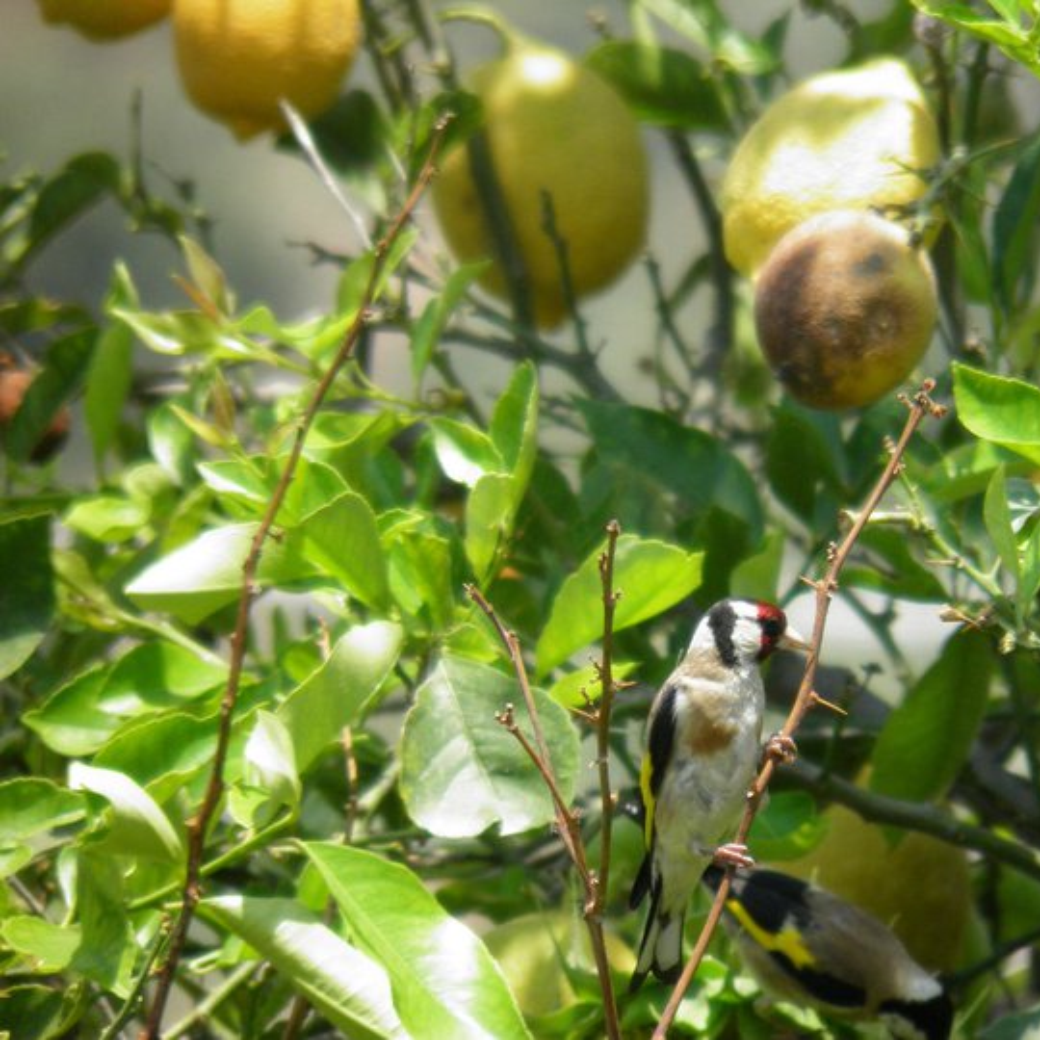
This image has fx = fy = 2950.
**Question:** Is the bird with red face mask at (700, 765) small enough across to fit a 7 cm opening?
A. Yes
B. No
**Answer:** A.

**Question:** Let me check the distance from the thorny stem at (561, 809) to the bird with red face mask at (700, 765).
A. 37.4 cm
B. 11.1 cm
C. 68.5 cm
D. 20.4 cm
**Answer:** D.

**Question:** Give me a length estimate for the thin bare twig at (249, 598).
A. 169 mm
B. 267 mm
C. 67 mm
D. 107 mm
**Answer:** B.

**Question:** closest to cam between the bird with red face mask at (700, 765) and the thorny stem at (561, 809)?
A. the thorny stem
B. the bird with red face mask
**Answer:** A.

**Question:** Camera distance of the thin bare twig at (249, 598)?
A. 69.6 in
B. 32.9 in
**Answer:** B.

